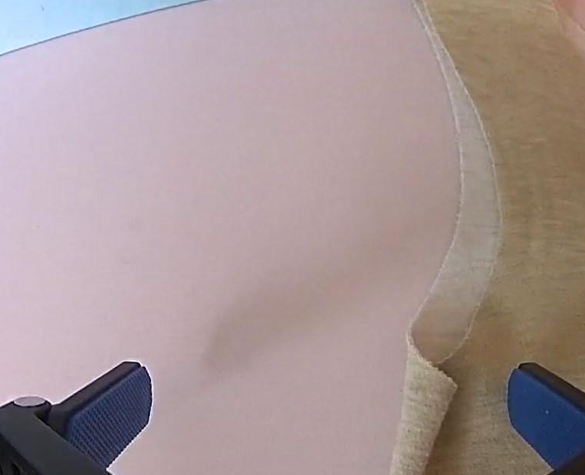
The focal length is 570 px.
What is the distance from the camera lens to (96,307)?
18.1cm

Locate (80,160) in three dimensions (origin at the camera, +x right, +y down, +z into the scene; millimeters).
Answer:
(-80, -29, 204)

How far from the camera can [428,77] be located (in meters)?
0.204

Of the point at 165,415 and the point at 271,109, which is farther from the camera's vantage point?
the point at 271,109

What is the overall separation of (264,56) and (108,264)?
0.098 metres

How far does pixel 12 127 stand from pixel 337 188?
136 mm

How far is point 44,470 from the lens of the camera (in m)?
0.074

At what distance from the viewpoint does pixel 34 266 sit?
18.9cm

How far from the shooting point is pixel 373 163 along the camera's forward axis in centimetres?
19.2

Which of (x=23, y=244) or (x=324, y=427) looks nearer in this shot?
(x=324, y=427)

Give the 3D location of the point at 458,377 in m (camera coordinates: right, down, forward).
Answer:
(0.048, 0.041, 0.160)

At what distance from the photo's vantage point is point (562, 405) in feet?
0.341

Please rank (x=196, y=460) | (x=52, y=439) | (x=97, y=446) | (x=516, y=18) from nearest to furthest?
(x=52, y=439) < (x=97, y=446) < (x=196, y=460) < (x=516, y=18)

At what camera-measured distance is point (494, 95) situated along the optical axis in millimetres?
198

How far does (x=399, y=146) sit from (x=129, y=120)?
0.329ft

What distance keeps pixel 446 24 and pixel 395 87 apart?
4.0cm

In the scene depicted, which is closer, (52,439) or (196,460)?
(52,439)

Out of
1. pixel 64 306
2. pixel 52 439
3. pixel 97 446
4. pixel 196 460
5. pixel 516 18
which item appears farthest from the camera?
pixel 516 18

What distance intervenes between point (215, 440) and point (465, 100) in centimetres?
14.4

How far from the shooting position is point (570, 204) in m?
0.178

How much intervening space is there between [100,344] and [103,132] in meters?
0.081

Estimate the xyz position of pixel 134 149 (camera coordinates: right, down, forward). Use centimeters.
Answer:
(-5.8, -3.2, 20.4)

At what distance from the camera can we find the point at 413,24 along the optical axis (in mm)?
215
